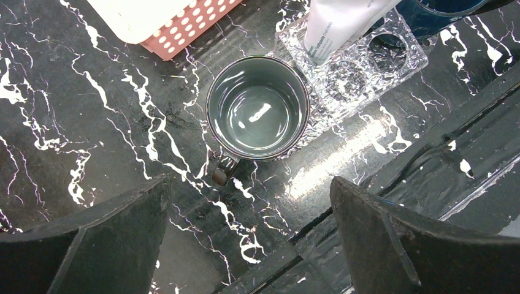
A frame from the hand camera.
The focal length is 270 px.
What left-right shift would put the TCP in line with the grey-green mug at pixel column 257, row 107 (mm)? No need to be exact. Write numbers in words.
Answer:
five millimetres to the right
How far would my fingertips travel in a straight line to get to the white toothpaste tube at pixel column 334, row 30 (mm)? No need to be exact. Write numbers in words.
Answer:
one hundred twenty-eight millimetres
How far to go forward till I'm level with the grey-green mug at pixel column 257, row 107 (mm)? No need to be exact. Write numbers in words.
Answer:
one hundred fifty-five millimetres
